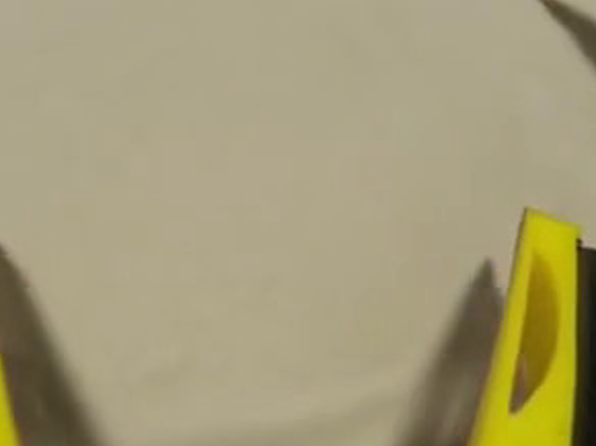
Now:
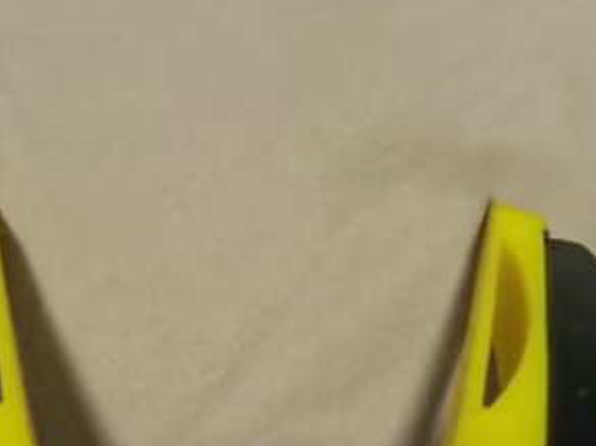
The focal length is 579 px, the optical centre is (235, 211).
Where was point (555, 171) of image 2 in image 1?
out of view
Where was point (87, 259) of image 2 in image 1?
out of view
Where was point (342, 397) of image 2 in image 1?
[80, 19]
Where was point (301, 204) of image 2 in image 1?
out of view
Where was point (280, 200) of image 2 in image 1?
out of view
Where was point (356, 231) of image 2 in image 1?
out of view
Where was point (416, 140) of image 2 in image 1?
out of view
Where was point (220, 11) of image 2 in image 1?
out of view
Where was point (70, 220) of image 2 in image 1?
out of view
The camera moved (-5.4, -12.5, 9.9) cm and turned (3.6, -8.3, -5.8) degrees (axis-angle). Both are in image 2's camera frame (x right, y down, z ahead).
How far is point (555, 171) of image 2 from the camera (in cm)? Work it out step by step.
Match in image 1: out of view, so can't triangulate
Depth: about 18.0 cm
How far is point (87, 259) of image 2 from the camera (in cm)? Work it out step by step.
Match in image 1: out of view, so can't triangulate
Depth: about 17.2 cm
